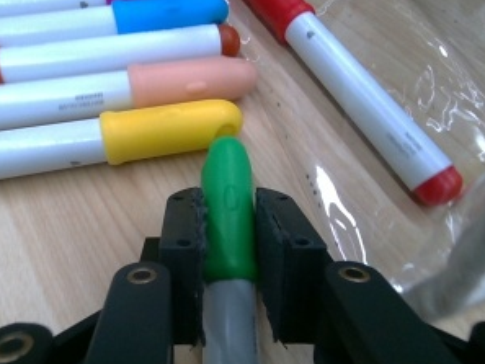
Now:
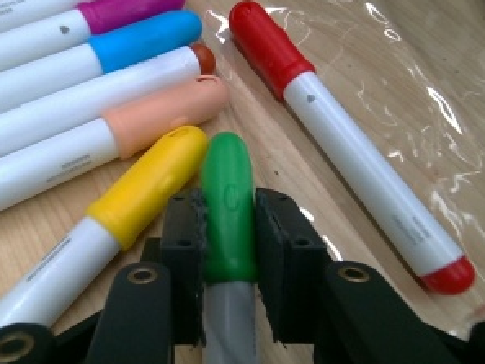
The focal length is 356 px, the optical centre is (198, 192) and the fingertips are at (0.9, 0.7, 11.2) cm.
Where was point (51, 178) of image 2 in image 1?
[63, 106]
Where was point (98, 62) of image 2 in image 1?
[115, 23]
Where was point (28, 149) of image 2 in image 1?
[46, 81]
